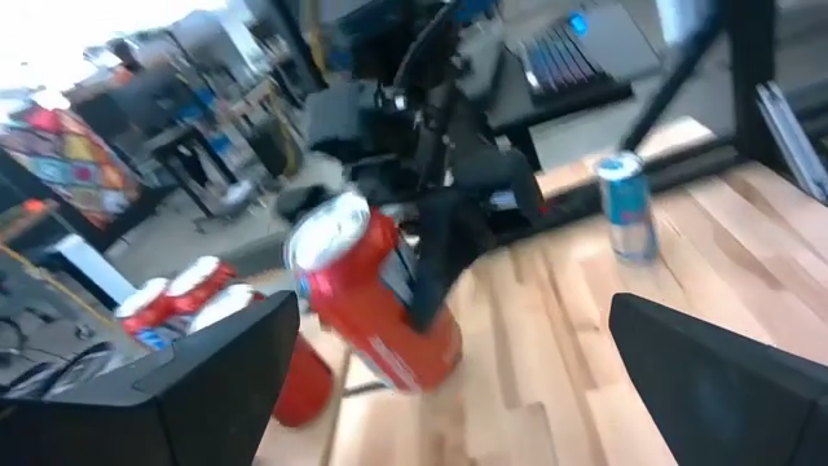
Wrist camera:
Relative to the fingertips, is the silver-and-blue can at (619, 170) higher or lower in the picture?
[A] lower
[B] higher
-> B
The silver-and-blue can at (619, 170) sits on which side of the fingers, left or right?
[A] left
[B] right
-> B
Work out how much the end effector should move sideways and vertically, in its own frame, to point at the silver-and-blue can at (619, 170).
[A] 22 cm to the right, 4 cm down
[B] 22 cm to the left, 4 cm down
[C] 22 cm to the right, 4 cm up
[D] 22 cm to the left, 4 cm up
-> A
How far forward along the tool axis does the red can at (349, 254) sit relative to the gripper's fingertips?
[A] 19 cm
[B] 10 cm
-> B
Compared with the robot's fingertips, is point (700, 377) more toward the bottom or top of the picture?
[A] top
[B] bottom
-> B
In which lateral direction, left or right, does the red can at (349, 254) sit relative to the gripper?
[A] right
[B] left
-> B
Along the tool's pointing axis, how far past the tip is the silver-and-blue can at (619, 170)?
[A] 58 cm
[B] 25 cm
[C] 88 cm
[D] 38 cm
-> D
